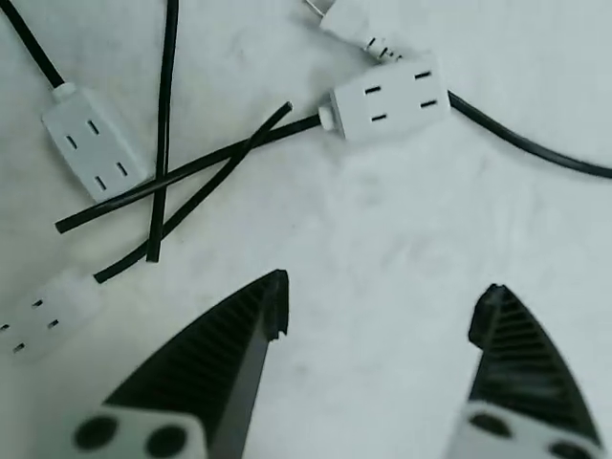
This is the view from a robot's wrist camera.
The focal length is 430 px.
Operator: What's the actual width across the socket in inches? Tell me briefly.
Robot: My estimate is 1.1 in.
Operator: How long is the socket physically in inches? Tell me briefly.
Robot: 2.1 in end to end.
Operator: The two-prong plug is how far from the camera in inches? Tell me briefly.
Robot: Close to 7.6 in.
